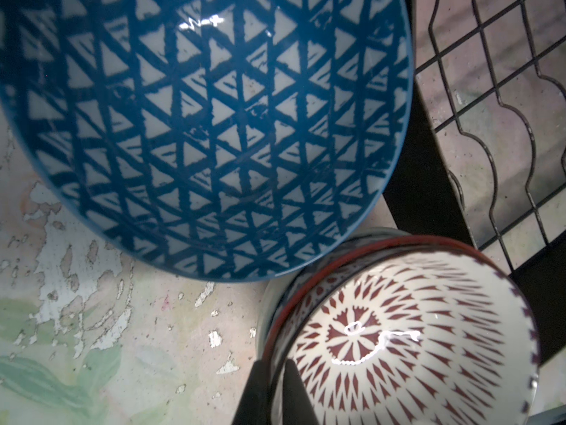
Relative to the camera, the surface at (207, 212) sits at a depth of 10.1 centimeters.
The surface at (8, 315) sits 13.3 centimeters from the camera.
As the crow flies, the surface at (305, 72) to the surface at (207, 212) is 7.3 centimeters.
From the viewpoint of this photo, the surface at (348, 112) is 10.4 centimeters away.
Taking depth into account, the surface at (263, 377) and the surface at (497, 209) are 22.3 centimeters apart.
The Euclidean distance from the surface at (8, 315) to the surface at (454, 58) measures 33.0 centimeters.
